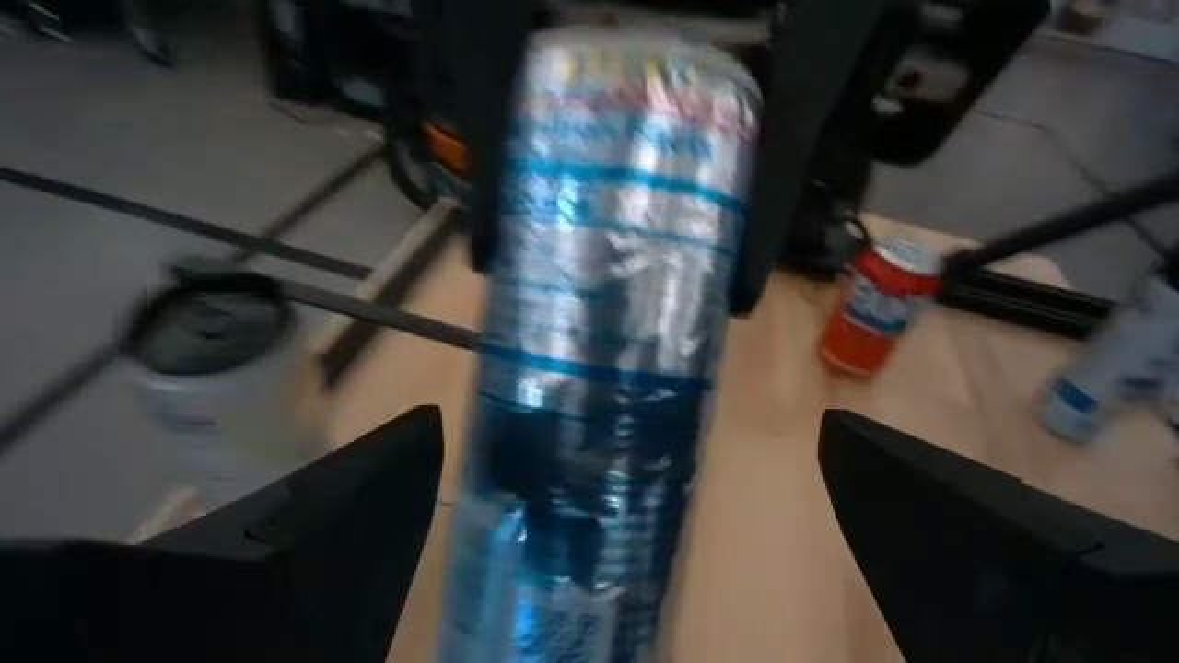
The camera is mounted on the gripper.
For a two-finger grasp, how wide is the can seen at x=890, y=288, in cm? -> 6.1 centimeters
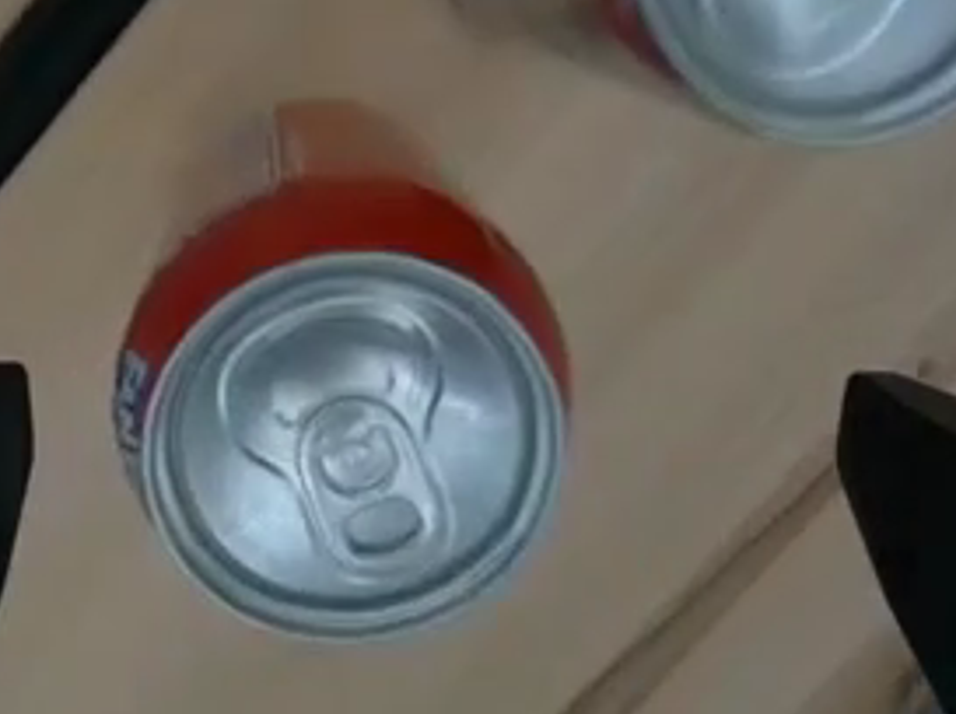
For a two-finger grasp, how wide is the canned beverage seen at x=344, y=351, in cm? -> 6.1 centimeters
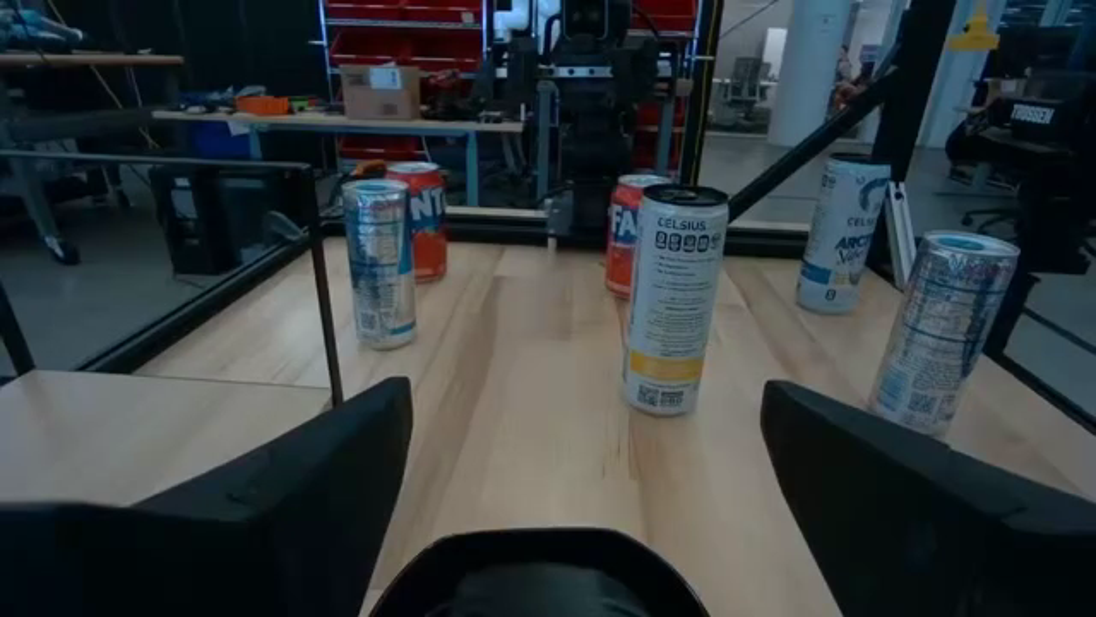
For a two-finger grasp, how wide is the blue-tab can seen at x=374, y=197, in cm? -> 4.9 centimeters
